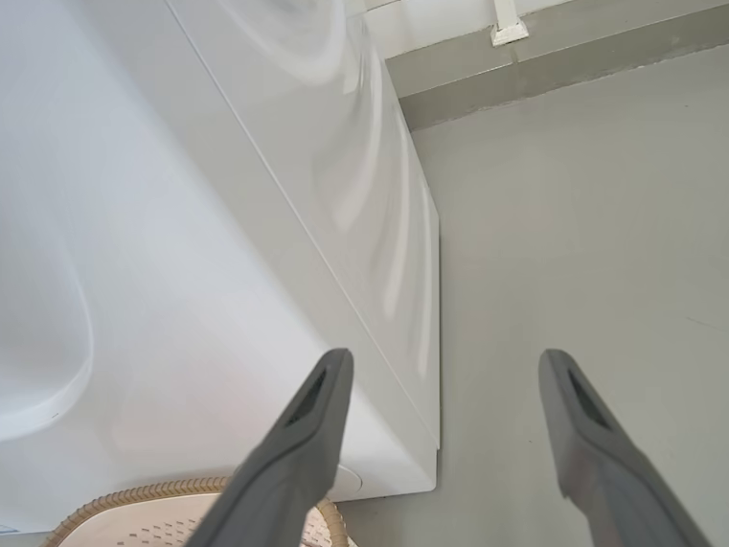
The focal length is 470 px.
Could you work out the distance between the spot at (567, 521) and the spot at (175, 265)?
(1) 23.0 cm
(2) 37.4 cm
(3) 60.8 cm
=> 2
i need the depth for the spot at (445, 124)
(1) 101.6 cm
(2) 206.4 cm
=> 1
Need the camera-distance difference: the spot at (567, 521) minus the spot at (238, 3).
(1) 10.1 cm
(2) 17.7 cm
=> 1
How far off is the spot at (616, 465) from whoever took this picture?
(1) 6.6 cm
(2) 4.5 cm
=> 1
the camera and the spot at (280, 21) less than 50 cm apart?
(1) Yes
(2) No
=> 1
Checking: how far is the spot at (632, 379) from my camera right now?
(1) 92.0 cm
(2) 44.6 cm
=> 2
Depth reading at the spot at (175, 265)?
(1) 50.8 cm
(2) 24.5 cm
(3) 11.8 cm
(4) 5.7 cm
=> 2
